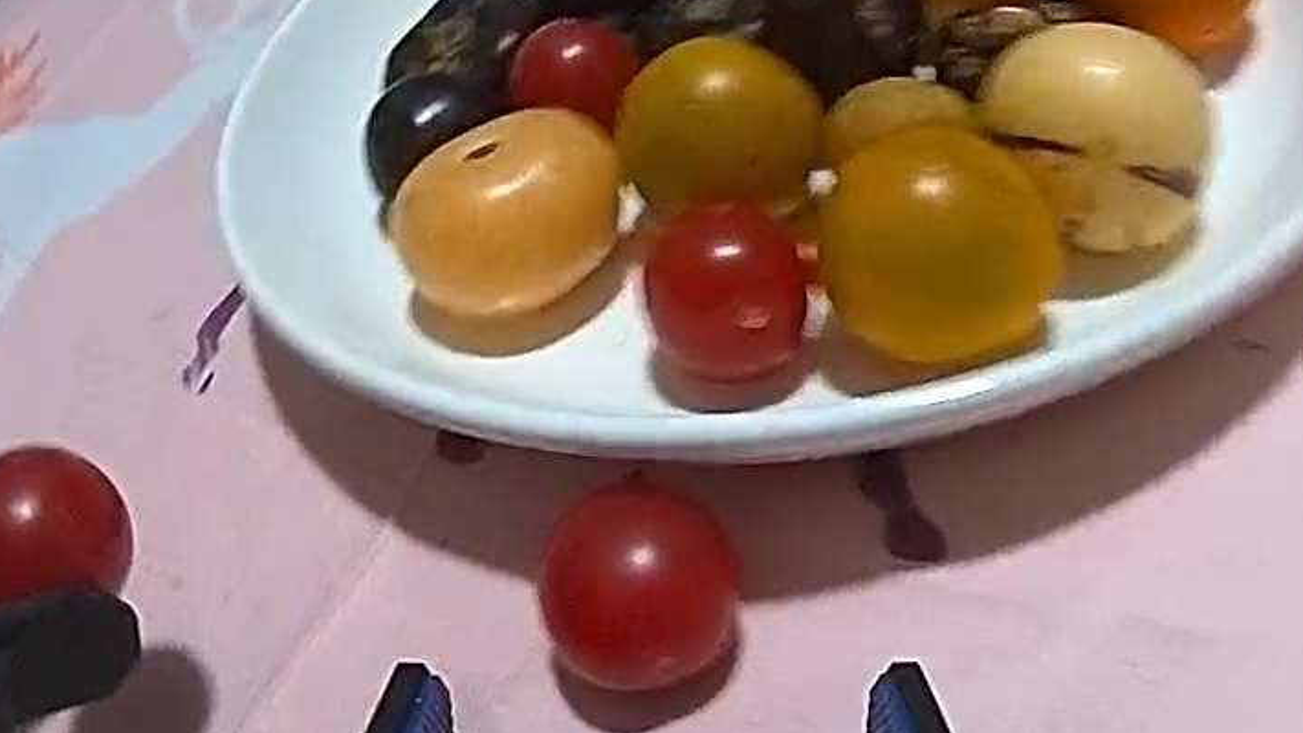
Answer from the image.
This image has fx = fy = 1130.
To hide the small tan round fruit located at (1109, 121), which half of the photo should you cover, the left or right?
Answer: right
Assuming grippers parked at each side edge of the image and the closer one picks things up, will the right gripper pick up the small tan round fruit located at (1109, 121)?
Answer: yes
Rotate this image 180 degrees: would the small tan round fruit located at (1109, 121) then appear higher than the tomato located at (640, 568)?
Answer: no
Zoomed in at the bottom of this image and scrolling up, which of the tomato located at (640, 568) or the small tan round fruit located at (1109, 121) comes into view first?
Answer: the tomato
